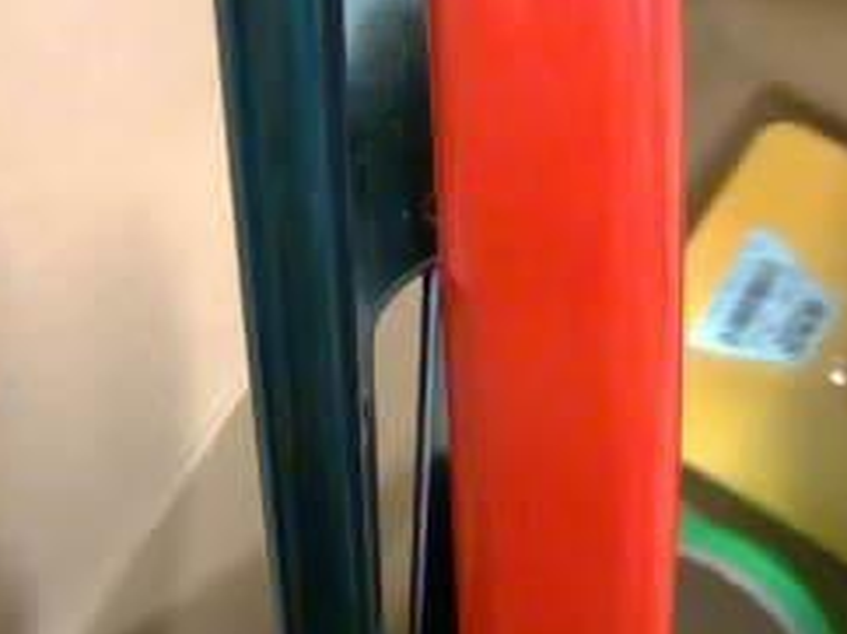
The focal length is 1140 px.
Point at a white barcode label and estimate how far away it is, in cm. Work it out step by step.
Pixel: (771, 309)
Edges: (723, 284), (819, 342)
Span in the image = sqrt((819 - 723)^2 + (342 - 284)^2) = 112 px
True span: about 2.5 cm
Distance from the camera = focal length * true span / span in the image = 1140 * 2.5 / 112 = 25.4 cm
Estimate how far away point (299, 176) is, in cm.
6.8
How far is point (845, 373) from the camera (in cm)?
24.7
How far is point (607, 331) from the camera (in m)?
0.067
